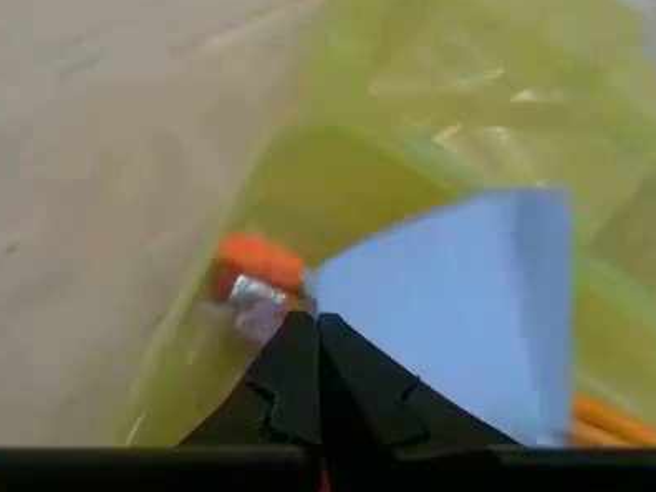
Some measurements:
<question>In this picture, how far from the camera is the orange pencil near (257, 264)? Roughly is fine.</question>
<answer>14 centimeters</answer>
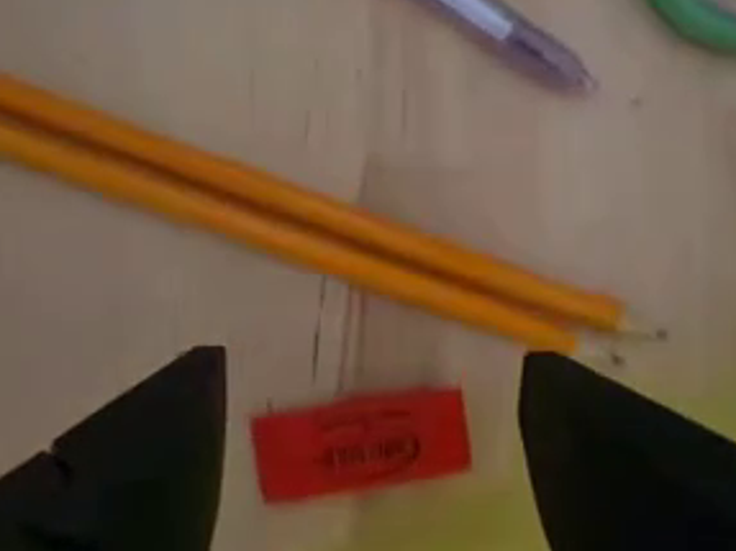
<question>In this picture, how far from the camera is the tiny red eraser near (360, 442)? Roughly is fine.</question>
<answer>21 centimeters</answer>
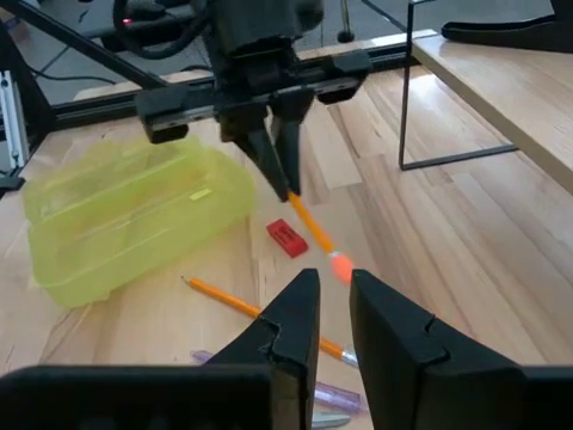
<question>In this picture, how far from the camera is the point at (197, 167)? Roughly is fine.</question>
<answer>49 centimeters</answer>
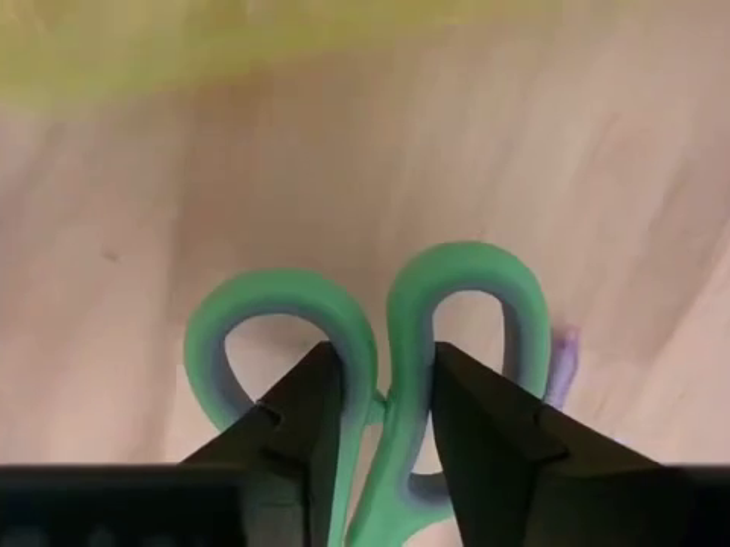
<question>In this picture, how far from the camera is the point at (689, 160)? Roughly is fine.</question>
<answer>12 centimeters</answer>
